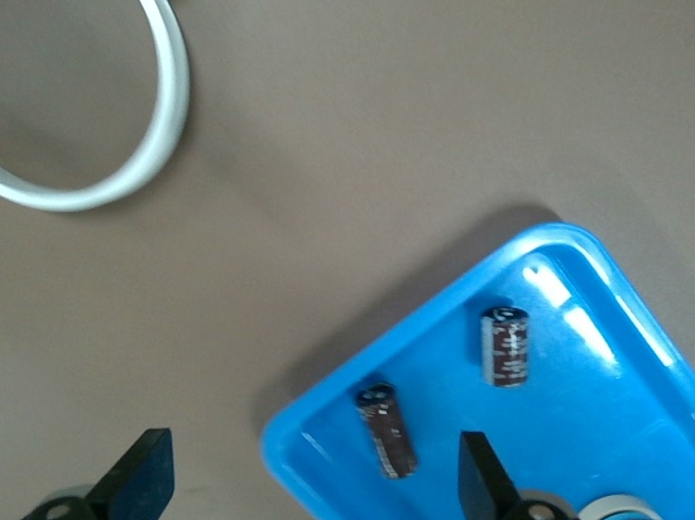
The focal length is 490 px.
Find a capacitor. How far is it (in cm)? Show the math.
Position in the image: (377, 405)
Endpoints: (372, 386), (402, 477)
Size in pixels = √((402 − 372)² + (477 − 386)²) = 96 px
True size ≈ 6.7 cm
Depth = focal length × true size ÷ size in pixels = 490 × 6.7 ÷ 96 = 34.2 cm
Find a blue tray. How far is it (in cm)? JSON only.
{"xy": [613, 415], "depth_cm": 35.0}
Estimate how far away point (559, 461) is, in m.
0.362
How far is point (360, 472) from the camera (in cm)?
37.1
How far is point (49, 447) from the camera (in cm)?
37.7
